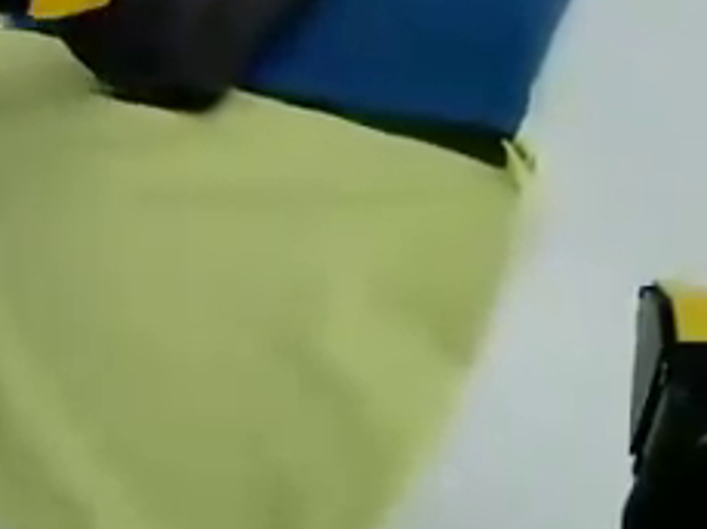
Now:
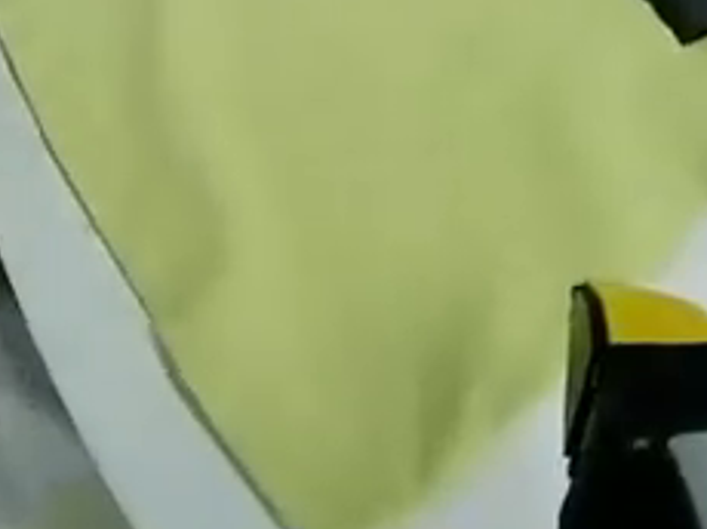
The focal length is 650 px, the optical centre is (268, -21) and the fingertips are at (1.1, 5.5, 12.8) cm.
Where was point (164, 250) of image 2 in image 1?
out of view
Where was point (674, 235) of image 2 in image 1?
[440, 403]
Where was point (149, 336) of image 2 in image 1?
out of view
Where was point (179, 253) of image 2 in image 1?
out of view
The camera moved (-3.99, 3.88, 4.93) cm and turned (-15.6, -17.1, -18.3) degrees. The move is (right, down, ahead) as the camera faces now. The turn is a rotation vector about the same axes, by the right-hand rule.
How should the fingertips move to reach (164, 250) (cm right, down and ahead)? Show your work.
Match in image 1: out of view, so can't triangulate
Depth by eye ≈ 16.0 cm
Right of the camera ≈ -2.7 cm
Down from the camera ≈ 7.2 cm
From the fingertips = (right, down, depth) - fingertips = (-2.7, 7.2, 16.0) - (1.1, 5.5, 12.8) = (-3.8, 1.7, 3.2) cm
Between the fingers? no
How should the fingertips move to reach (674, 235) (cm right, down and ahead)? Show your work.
Match in image 1: (440, 403)
Lens distortion: too large to triangulate
Depth by eye ≈ 14.5 cm
Right of the camera ≈ 11.3 cm
Down from the camera ≈ 7.1 cm
From the fingertips = (right, down, depth) - fingertips = (11.3, 7.1, 14.5) - (1.1, 5.5, 12.8) = (10.2, 1.6, 1.7) cm
Between the fingers? no
